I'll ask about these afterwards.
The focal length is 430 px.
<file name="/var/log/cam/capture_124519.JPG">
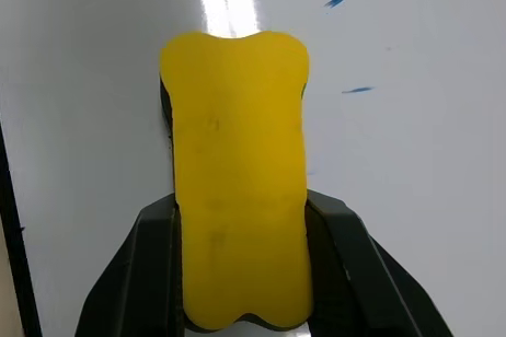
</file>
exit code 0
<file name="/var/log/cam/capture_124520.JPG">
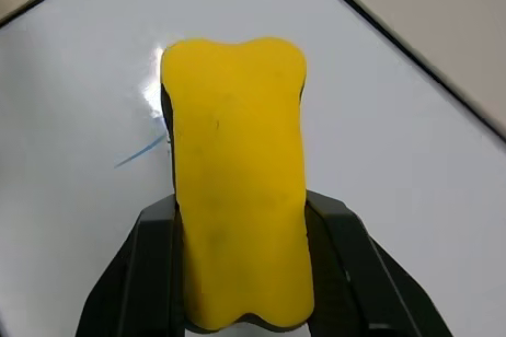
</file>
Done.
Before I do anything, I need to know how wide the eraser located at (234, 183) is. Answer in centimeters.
It measures about 2.7 centimetres.
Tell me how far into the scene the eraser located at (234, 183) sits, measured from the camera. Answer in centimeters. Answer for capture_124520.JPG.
Roughly 8.8 centimetres.
